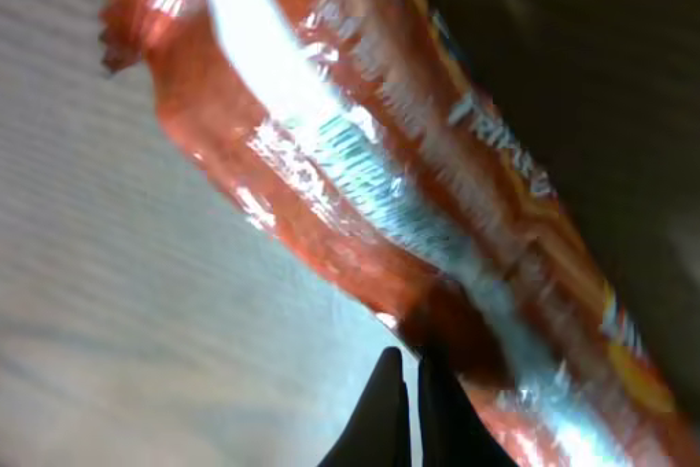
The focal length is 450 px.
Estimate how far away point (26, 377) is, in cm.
18.0
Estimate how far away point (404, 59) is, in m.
0.064
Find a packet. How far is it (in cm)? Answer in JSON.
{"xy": [376, 179], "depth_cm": 7.1}
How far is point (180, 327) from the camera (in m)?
0.135
